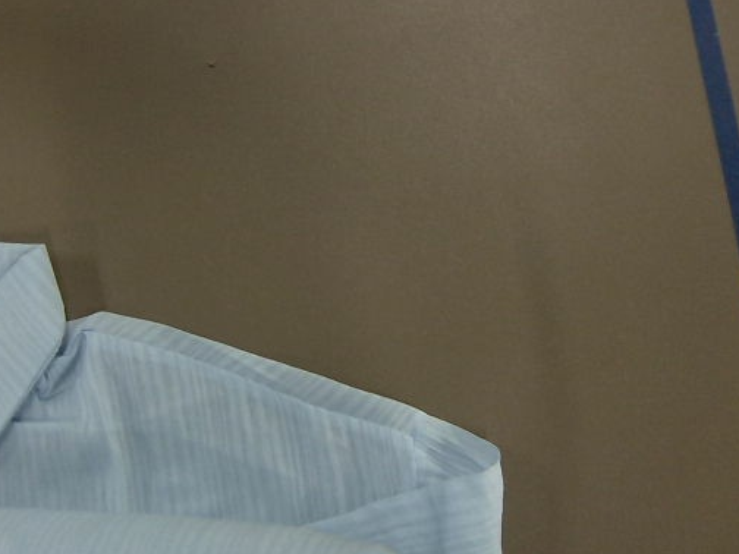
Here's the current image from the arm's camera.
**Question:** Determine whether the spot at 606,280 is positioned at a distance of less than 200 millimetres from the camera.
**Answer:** no

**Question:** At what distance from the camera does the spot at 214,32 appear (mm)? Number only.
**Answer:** 304

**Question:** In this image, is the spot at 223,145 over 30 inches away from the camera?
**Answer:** no

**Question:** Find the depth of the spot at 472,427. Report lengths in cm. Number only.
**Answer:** 28.0

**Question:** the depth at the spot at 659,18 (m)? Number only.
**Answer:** 0.296

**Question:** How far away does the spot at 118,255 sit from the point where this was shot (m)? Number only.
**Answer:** 0.295

